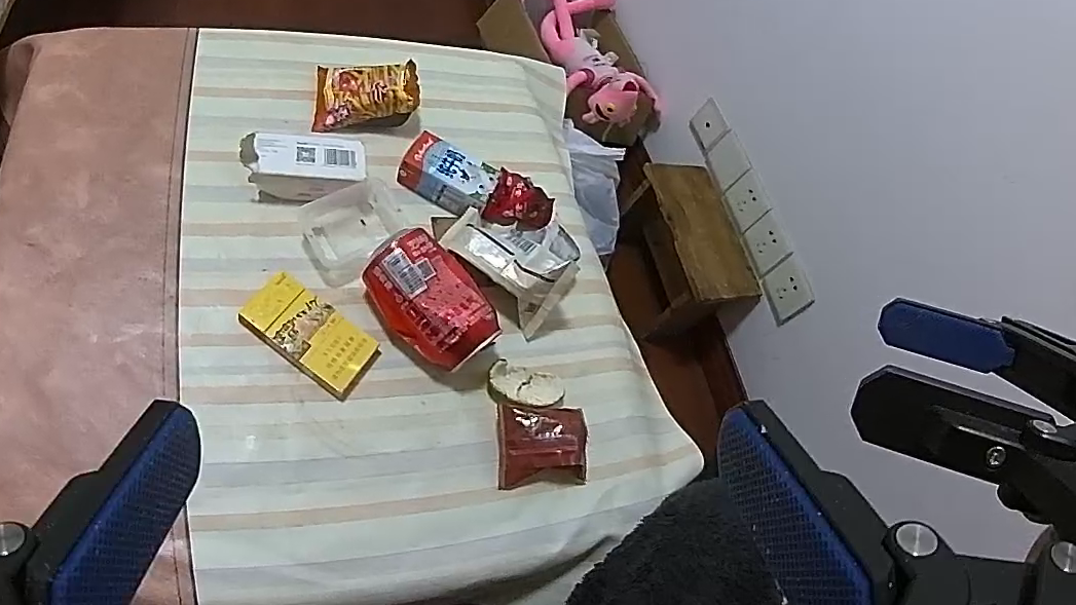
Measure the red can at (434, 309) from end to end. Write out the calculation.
True span: about 11.0 cm
Edge pixels: (387, 242), (469, 357)
Span in the image = sqrt((469 - 387)^2 + (357 - 242)^2) = 141 px
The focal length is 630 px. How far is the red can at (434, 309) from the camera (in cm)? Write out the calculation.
Distance = focal length * true span / span in the image = 630 * 11.0 / 141 = 49.1 cm
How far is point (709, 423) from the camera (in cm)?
110.5
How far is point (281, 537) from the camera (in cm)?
39.4
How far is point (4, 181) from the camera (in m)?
0.46
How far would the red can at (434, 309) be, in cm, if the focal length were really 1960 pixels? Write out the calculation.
Distance = focal length * true span / span in the image = 1960 * 11.0 / 141 = 152.9 cm
